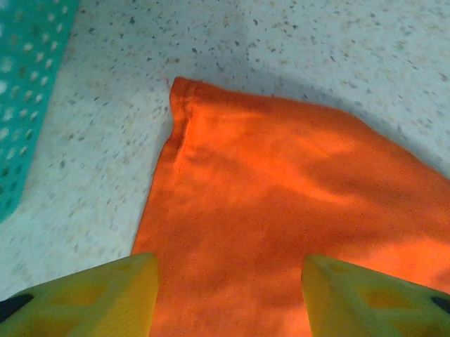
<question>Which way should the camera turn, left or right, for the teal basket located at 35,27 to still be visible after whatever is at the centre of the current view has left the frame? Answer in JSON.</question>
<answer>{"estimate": "left"}</answer>
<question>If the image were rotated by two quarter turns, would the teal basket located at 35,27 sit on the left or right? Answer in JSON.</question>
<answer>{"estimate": "right"}</answer>
